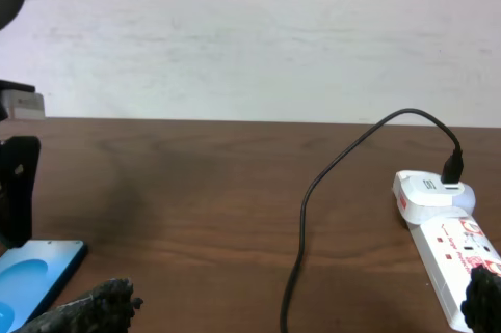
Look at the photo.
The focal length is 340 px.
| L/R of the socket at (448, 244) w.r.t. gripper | right |
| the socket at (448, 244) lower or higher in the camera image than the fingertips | higher |
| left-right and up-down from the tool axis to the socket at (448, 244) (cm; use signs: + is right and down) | [14.4, 10.4] |
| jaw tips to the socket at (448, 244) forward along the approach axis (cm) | 18.5 |
